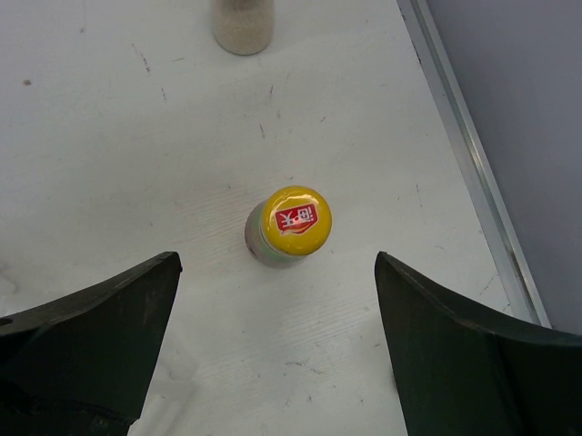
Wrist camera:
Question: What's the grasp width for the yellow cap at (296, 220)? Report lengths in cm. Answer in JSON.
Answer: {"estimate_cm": 3.2}

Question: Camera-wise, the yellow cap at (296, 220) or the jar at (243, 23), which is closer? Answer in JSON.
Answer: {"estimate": "yellow cap"}

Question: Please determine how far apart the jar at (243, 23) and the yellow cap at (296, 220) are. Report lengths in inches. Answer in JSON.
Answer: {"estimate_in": 9.5}

